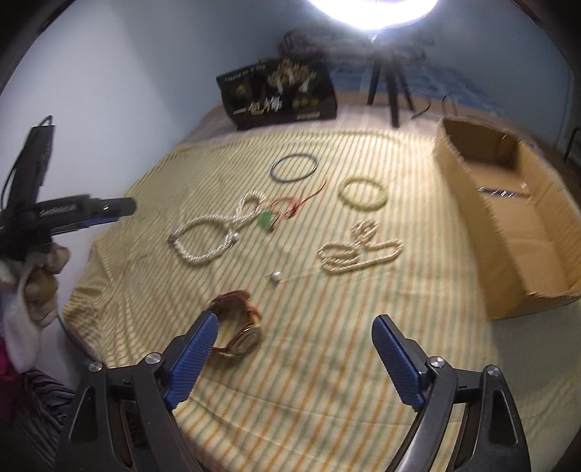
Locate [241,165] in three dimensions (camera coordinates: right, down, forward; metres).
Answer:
(-0.086, -0.148, 0.353)

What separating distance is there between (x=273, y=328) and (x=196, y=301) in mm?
94

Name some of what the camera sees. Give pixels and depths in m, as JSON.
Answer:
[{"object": "black box", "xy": [277, 94], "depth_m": 0.371}]

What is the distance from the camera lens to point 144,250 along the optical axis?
29.3 centimetres

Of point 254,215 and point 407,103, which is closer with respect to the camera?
point 254,215

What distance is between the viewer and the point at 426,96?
0.45 m

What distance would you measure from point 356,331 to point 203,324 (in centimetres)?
12.4

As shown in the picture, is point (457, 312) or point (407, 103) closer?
point (457, 312)

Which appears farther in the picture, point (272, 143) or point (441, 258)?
point (272, 143)

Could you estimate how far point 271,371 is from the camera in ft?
0.55

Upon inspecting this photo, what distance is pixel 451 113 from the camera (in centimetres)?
34.0

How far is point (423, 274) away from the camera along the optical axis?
0.18 meters

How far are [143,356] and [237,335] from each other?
13.4cm

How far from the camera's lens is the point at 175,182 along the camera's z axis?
377mm

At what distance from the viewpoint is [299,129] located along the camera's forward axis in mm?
384

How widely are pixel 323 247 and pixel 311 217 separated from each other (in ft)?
0.14

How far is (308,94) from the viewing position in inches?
14.10

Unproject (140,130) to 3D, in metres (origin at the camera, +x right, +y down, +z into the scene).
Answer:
(-0.377, -0.302, 0.397)
